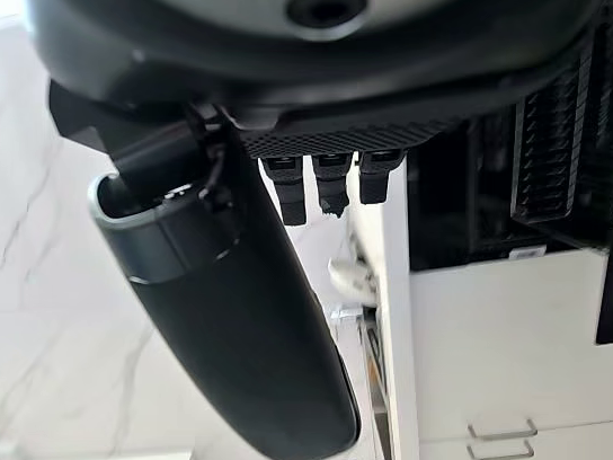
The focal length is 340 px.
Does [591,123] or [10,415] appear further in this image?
[10,415]

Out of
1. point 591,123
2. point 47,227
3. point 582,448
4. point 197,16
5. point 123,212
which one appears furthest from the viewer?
point 47,227

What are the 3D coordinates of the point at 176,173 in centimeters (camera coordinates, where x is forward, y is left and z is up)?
(6.3, 2.5, 1.1)

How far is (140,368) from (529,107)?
4.024 ft

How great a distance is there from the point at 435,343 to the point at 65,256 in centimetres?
105.5

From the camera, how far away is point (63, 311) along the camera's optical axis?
1.038 meters

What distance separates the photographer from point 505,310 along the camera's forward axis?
0.641 m

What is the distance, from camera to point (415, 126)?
0.243ft

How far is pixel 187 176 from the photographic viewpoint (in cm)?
6.4

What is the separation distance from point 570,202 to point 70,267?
1.246 meters

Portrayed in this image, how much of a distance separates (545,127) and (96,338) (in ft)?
4.192

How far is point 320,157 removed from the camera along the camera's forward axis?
15.8cm

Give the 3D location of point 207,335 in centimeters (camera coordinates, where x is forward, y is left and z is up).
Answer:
(7.5, 2.2, -2.4)

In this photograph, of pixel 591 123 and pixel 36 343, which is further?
pixel 36 343

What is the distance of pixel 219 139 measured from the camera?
67 mm

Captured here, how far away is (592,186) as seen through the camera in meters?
0.563

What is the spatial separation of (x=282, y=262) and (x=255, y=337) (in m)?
0.019

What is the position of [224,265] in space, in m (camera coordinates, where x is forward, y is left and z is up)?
(0.070, 0.017, -0.007)

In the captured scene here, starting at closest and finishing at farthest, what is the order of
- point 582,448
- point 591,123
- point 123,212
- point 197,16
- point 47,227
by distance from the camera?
point 197,16, point 123,212, point 591,123, point 582,448, point 47,227

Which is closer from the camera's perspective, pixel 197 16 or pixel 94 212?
pixel 197 16

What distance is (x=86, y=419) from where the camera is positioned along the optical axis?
1.120m

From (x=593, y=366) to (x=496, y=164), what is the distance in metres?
0.467

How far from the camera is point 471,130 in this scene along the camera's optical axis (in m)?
0.544
